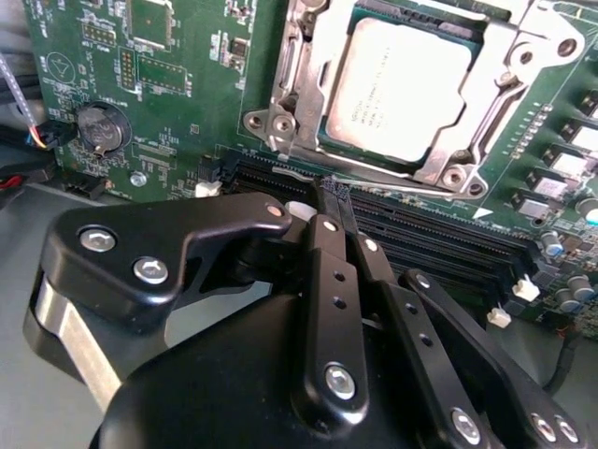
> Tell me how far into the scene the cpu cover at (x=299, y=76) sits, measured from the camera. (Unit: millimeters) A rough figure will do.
roughly 131 millimetres
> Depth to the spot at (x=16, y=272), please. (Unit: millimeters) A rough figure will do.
roughly 148 millimetres
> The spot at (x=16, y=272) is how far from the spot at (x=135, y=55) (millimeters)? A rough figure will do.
roughly 100 millimetres
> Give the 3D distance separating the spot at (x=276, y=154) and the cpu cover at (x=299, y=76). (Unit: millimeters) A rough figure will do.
roughly 37 millimetres
